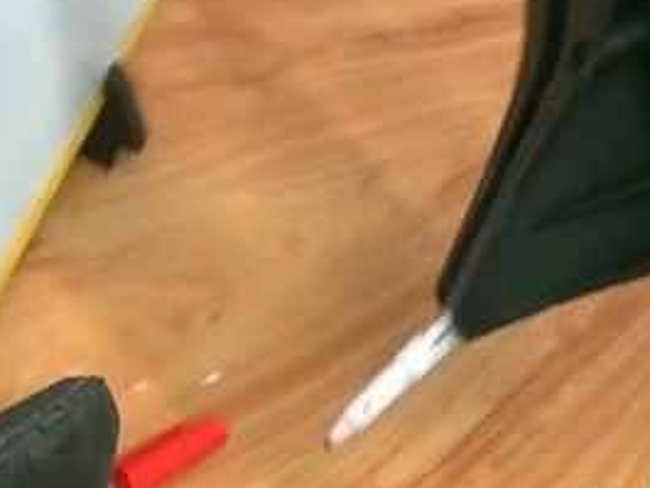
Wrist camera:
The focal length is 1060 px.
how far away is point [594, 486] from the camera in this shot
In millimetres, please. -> Around 417 mm.
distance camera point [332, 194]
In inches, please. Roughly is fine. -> Around 18 in.
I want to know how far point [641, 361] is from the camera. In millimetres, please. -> Around 492 mm.
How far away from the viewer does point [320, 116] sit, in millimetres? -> Around 487 mm.
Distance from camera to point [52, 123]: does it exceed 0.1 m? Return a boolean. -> True
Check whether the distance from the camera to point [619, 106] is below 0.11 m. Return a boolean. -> False
